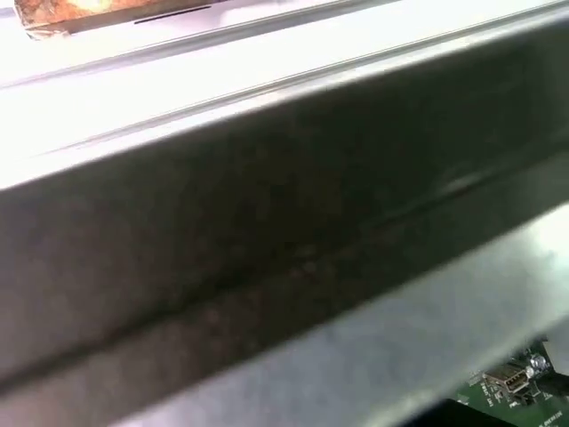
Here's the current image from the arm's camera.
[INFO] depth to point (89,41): 19 cm
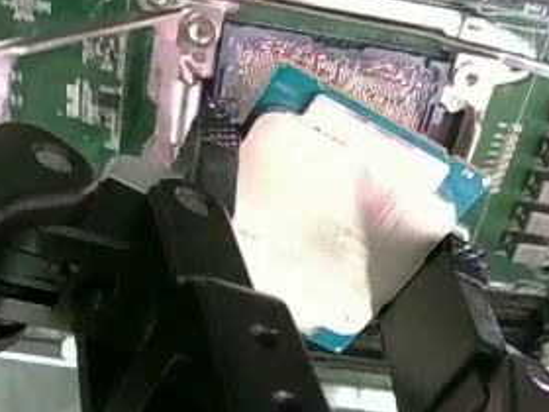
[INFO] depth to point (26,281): 10 cm
